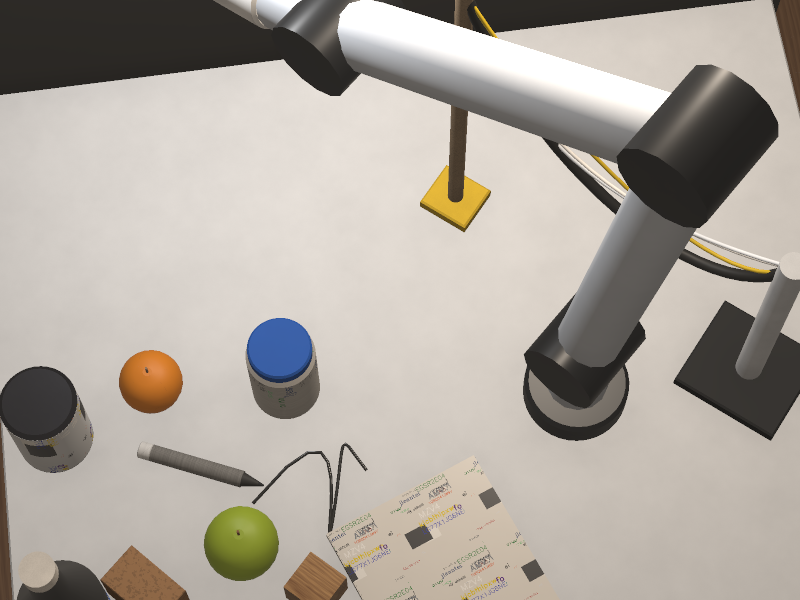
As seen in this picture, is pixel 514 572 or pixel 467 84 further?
pixel 514 572

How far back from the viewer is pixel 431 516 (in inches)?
75.41

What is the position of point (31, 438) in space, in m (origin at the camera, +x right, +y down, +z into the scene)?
(-0.344, 0.129, 1.846)

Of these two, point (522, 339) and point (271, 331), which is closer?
point (271, 331)

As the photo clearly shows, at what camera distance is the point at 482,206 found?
2048mm

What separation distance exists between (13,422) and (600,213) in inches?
25.03

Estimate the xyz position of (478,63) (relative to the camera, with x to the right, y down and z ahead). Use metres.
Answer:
(0.060, -0.180, 1.507)

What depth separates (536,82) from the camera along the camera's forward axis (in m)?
1.465

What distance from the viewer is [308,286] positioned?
2.019 meters

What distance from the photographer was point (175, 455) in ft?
6.345

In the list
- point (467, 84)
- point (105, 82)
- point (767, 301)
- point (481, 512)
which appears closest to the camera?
point (467, 84)

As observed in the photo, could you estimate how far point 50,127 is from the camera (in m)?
2.089

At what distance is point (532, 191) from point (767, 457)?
36.6 cm

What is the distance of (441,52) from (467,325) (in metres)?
0.517

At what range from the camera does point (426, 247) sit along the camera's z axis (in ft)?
6.674

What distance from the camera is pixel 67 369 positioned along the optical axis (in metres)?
1.986

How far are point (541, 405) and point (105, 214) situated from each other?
0.497 m
